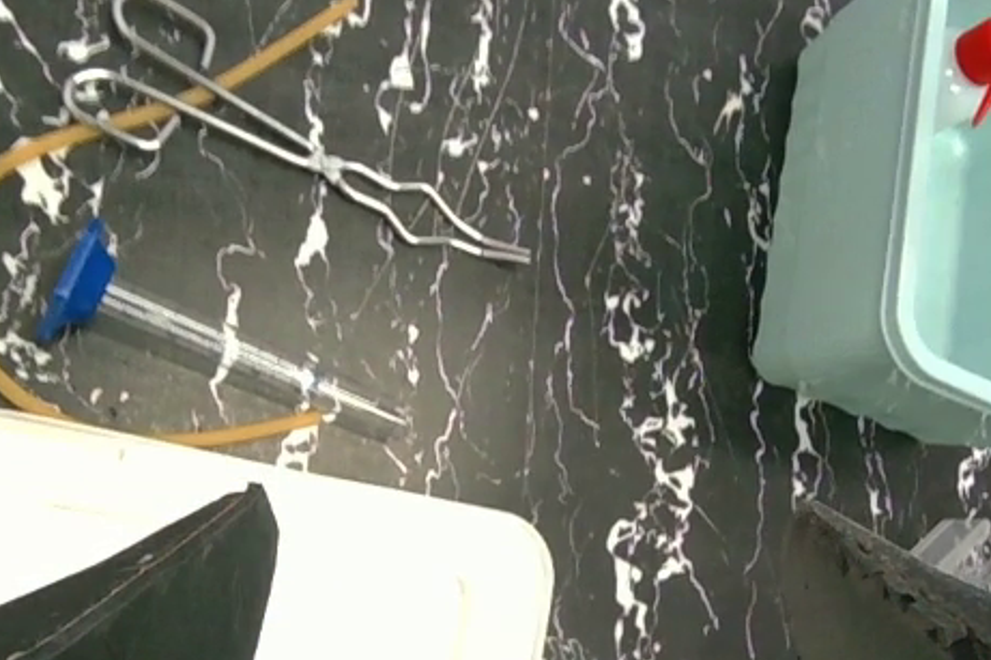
* **the blue cap located at (80, 289) lateral offset from jaws:** 18 cm to the left
* **fingertip-to-amber rubber tubing located at (74, 134) distance:** 37 cm
* **lateral move to align with the white tray located at (409, 605):** 6 cm to the left
